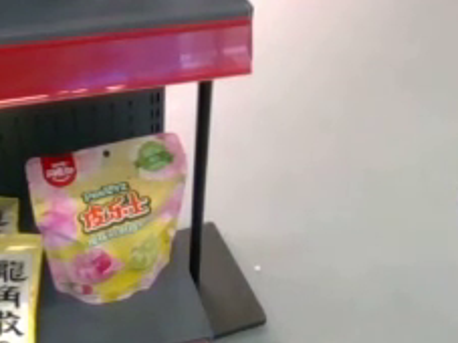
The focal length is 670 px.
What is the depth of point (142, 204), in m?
0.758
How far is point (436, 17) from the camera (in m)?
2.466
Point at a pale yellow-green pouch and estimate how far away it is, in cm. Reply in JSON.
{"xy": [107, 216], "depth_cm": 75.3}
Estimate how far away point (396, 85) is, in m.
2.167
